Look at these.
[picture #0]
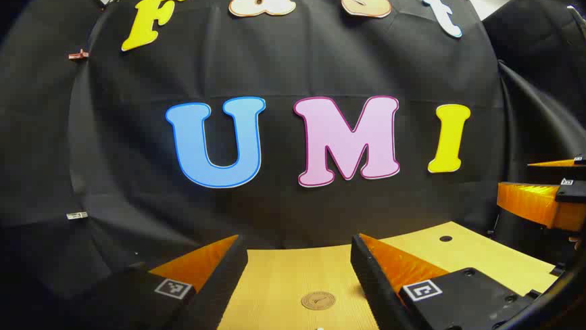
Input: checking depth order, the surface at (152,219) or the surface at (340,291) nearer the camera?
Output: the surface at (340,291)
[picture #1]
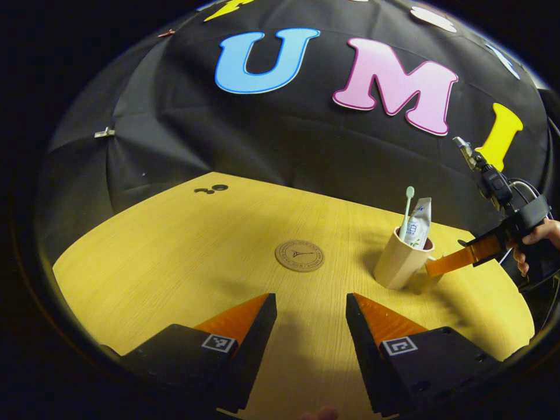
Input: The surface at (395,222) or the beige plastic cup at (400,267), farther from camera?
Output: the surface at (395,222)
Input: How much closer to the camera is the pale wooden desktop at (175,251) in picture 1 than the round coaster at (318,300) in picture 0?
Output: 20cm
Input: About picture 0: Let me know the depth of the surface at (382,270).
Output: 10cm
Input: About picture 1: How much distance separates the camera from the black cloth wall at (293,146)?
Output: 55cm
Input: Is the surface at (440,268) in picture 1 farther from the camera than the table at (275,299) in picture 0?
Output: no
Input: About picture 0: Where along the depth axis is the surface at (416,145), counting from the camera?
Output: 68cm
